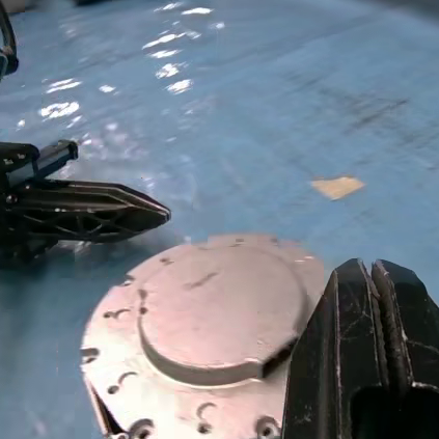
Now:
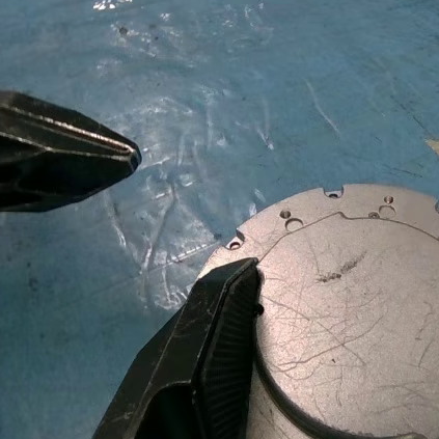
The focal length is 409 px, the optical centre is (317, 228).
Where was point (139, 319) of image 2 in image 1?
hidden
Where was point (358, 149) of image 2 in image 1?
[260, 196]
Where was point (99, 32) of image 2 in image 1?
hidden
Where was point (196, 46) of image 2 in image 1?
[138, 144]
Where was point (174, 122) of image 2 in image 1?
hidden
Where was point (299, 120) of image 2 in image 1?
[217, 184]
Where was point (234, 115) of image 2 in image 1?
[169, 188]
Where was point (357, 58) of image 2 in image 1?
[259, 134]
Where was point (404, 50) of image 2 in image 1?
[293, 122]
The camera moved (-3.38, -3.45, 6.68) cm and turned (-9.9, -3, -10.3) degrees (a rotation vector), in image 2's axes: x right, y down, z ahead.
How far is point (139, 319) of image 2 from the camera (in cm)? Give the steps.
Match in image 1: hidden, so can't triangulate
Estimated depth ≈ 14.0 cm
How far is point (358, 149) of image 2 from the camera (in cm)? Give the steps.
Match in image 1: (260, 196)
Lens distortion: small
Corrected for the turn = (260, 196) rotated by (9.9, 3, 10.3) degrees = (293, 116)
Disparity in x = 293 − 358 = -65 px
Pixels from centre = 293 − 317 = -24 px
Depth = (focal length × move right − pixels from centre × move ahead) / disparity = (409 × (-3.38) − (-24) × 6.68) / (-65) = (-1382.42 − (-160.32)) / (-65) = -1222.1 / (-65) = 18.8 cm
